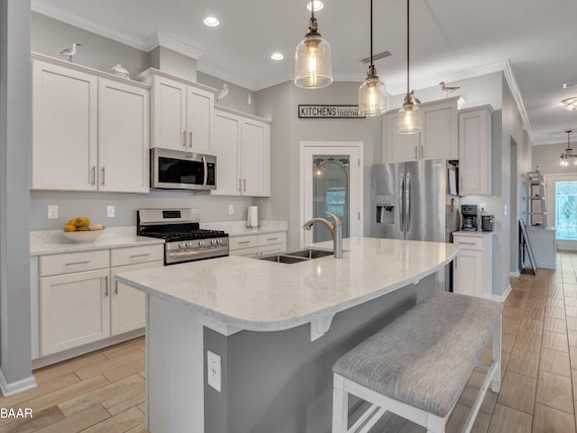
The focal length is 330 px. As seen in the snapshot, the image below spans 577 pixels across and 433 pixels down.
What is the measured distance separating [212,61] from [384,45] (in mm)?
2062

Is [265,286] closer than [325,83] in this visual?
Yes

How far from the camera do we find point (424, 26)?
338 cm

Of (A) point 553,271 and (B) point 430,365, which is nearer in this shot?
(B) point 430,365

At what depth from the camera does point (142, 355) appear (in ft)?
8.56

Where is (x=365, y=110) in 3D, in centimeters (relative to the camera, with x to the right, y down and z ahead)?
(51, -71, 219)

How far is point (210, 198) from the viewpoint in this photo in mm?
4201

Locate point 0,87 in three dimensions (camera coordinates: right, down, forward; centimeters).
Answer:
(-198, -89, 215)

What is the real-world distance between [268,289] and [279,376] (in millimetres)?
398

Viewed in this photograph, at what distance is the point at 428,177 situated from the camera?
13.3 ft

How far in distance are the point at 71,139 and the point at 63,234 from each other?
2.76 feet

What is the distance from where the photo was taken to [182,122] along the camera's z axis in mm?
3451

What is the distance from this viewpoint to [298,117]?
4.49 metres

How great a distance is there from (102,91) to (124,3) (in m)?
0.79

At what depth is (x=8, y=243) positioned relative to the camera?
1.99 m

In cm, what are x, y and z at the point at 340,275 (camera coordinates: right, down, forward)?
(23, 26, 147)

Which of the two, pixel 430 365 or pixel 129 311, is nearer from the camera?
pixel 430 365

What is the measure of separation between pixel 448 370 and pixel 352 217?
3422 millimetres

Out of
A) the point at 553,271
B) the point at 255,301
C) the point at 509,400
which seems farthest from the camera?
the point at 553,271

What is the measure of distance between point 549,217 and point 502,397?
8982 mm

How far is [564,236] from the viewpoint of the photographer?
29.6 ft

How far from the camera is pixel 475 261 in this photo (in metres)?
3.99

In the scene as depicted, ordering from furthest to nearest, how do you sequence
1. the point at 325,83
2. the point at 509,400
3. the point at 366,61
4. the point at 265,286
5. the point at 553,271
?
the point at 553,271 > the point at 366,61 > the point at 509,400 > the point at 325,83 > the point at 265,286
